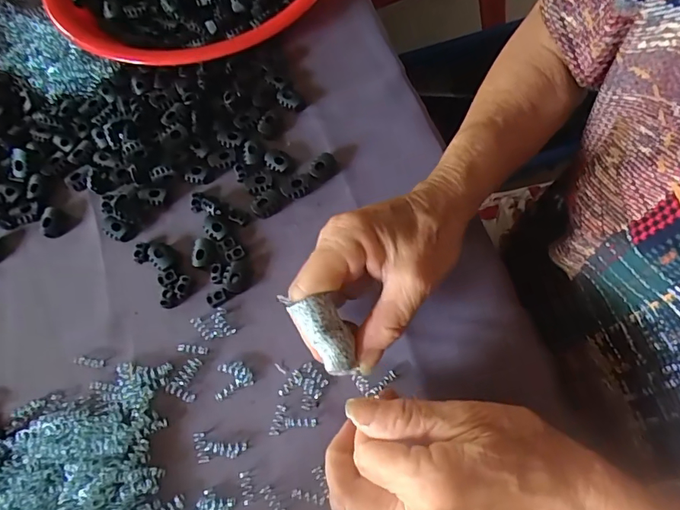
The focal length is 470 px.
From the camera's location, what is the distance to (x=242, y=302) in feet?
1.067

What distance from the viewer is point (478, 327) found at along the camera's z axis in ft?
0.968

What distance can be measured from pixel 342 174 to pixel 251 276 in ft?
0.331

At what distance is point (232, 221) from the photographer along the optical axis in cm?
34.5

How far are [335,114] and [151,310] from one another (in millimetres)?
201

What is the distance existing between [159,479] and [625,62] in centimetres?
36.2

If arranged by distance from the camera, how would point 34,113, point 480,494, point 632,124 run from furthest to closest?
point 34,113 → point 632,124 → point 480,494

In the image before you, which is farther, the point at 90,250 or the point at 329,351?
the point at 90,250

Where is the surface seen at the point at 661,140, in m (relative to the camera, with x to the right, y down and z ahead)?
(0.165, -0.059, 0.227)

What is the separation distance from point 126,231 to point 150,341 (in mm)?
84

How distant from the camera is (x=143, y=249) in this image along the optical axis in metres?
0.346

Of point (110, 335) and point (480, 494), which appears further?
point (110, 335)

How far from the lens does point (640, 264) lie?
9.17 inches

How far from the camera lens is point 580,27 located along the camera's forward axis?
285 mm

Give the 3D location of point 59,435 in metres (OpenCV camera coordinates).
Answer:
(-0.166, 0.108, 0.295)

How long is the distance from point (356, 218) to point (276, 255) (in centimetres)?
11.3

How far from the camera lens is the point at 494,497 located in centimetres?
20.0

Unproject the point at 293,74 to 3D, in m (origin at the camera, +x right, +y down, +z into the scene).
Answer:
(-0.038, -0.151, 0.395)

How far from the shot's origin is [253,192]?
353 millimetres

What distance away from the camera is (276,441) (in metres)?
0.288

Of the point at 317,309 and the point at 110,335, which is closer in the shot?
the point at 317,309

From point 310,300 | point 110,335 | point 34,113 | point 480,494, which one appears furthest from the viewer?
point 34,113

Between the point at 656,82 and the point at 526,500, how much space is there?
224mm
